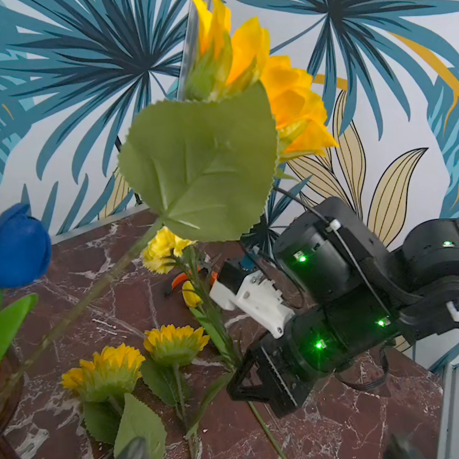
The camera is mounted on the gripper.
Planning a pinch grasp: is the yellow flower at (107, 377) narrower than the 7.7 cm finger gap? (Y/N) Y
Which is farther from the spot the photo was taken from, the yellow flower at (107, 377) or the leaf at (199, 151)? The yellow flower
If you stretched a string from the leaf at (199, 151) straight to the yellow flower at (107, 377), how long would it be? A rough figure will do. 14 in
